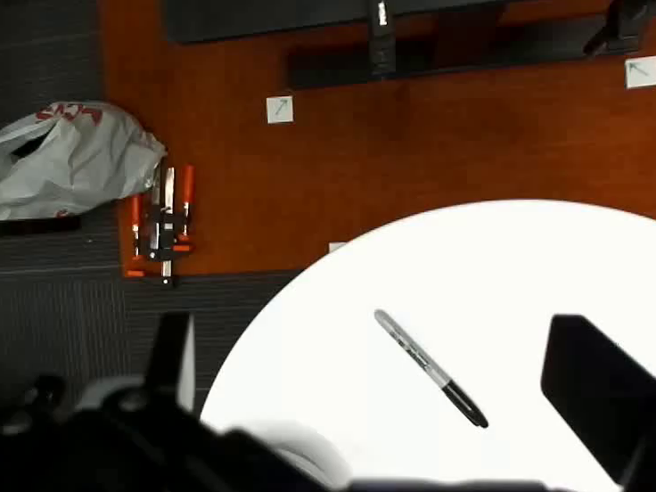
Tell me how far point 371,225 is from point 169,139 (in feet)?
1.489

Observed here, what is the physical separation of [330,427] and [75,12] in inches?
45.48

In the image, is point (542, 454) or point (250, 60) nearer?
point (542, 454)

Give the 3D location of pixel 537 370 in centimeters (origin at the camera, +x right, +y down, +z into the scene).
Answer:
(17.8, 10.8, 59.0)

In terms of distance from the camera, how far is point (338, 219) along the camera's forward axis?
132.6 cm

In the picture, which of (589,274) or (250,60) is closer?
(589,274)

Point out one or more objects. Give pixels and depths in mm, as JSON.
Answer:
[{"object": "white plastic bag", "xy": [61, 165], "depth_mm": 1209}]

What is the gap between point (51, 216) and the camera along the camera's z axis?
4.242ft

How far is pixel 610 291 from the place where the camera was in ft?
1.903

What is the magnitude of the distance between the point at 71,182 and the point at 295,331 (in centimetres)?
80.4

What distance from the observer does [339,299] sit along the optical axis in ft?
1.959

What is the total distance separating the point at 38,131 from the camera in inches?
48.68

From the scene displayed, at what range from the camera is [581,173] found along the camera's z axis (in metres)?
1.285

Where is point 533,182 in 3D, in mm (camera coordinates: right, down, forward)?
(379, -119, 1292)

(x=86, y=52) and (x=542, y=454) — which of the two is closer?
(x=542, y=454)

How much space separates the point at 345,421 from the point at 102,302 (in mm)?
940

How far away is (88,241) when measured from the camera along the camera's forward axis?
54.67 inches

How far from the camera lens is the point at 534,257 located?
0.582 metres
